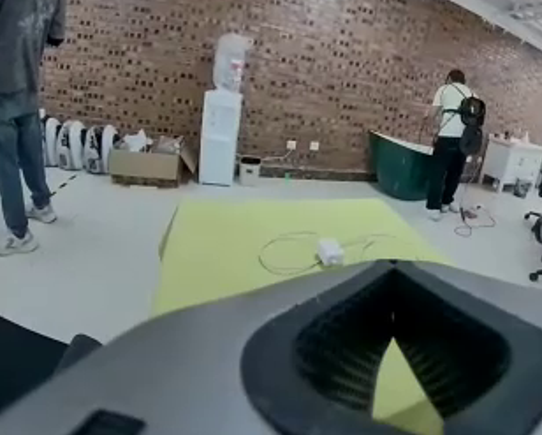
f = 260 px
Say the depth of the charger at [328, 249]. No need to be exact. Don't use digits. two feet
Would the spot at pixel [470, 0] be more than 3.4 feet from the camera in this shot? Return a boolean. true
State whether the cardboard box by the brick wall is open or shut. The cardboard box is open.
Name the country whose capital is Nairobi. Kenya
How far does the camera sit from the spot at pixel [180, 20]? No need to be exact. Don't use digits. seven feet
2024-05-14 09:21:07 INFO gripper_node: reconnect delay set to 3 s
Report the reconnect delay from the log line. 3 s
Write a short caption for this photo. Two people in a brick-walled workspace
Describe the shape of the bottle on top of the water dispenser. It is roughly cylindrical.
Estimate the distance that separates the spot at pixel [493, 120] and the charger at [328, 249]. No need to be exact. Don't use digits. thirteen feet
